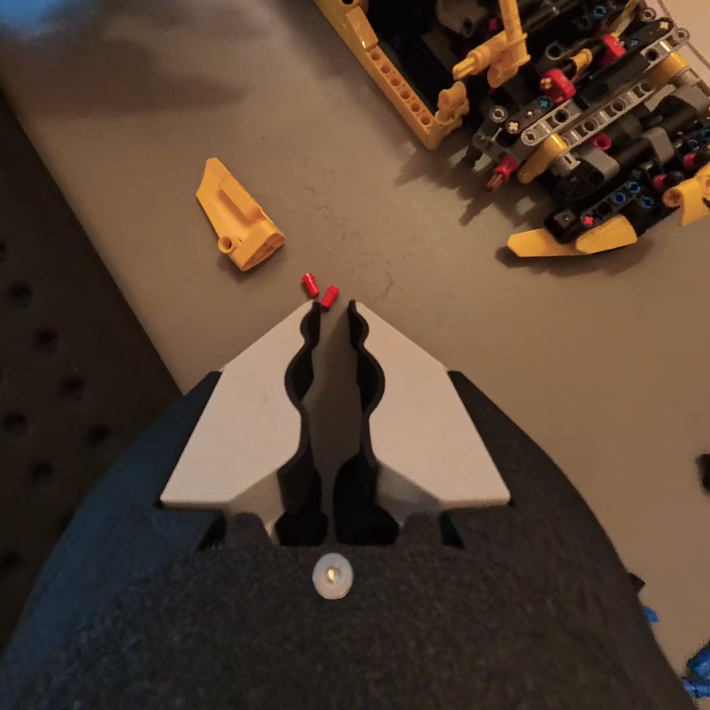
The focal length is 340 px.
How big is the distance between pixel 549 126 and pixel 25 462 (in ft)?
0.78

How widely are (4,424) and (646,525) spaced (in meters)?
0.26

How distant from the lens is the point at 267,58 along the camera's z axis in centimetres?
16.1

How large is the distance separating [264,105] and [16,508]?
0.20 metres

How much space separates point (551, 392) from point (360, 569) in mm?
137

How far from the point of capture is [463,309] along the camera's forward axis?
0.517 ft

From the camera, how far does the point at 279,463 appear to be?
0.231 feet

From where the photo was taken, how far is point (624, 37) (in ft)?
0.48

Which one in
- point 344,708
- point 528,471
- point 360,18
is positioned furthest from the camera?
point 360,18

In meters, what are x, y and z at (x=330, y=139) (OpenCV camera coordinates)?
(-0.013, -0.105, 0.160)

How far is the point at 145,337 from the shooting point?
143mm

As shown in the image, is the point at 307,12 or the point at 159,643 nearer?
the point at 159,643

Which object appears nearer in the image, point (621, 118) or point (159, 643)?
point (159, 643)

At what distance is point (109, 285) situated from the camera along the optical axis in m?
0.14

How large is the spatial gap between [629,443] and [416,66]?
0.20 meters

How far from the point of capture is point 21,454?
12.1cm

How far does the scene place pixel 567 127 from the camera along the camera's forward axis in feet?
0.46

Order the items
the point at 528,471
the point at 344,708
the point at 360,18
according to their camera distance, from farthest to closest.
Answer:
the point at 360,18
the point at 528,471
the point at 344,708

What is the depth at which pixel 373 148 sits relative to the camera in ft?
0.53

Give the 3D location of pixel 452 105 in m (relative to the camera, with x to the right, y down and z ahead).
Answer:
(0.038, -0.101, 0.134)

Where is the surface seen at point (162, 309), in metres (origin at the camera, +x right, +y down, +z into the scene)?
(-0.087, -0.021, 0.149)

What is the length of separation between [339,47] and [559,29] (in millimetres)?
98

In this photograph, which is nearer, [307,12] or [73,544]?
[73,544]
